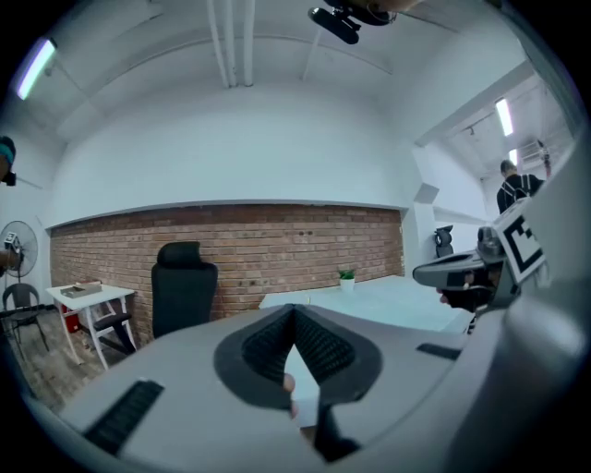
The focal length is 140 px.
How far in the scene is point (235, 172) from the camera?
2.891 feet

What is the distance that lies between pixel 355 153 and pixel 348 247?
0.850 m

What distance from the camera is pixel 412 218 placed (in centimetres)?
117.6

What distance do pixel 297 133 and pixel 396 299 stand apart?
1384 millimetres

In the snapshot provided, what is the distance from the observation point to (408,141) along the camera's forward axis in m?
1.095

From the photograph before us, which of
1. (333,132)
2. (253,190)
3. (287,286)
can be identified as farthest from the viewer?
(333,132)

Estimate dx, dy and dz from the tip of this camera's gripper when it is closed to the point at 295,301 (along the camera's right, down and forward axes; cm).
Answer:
(-1.1, 35.0, 69.5)

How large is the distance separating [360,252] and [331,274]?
0.335m

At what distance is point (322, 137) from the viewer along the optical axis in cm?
105.2

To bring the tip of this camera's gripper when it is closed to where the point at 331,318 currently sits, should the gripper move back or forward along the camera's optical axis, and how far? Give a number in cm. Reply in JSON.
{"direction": "back", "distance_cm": 3.4}

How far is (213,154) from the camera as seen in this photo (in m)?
0.861

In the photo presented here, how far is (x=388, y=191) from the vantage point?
114.4cm

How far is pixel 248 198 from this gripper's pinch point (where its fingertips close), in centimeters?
88.7

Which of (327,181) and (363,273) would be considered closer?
(327,181)

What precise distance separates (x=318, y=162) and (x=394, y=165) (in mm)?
920

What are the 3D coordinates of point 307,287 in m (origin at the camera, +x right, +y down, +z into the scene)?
(0.088, 0.399, 1.028)

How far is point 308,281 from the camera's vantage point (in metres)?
1.038

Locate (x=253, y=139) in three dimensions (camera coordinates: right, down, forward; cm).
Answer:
(-32.6, -75.2, 93.2)

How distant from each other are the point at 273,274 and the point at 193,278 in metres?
0.540

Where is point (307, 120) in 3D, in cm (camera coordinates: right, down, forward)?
(10.4, -104.2, 104.7)

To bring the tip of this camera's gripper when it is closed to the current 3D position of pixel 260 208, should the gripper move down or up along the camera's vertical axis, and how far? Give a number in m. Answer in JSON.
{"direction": "up", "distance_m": 0.262}

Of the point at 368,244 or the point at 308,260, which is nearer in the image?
the point at 308,260

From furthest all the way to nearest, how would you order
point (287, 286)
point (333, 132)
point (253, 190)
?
1. point (333, 132)
2. point (287, 286)
3. point (253, 190)

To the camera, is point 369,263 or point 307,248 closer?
point 307,248

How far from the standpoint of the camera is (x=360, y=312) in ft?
1.928

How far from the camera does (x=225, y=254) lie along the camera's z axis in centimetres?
94.0

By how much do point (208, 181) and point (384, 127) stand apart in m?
1.978
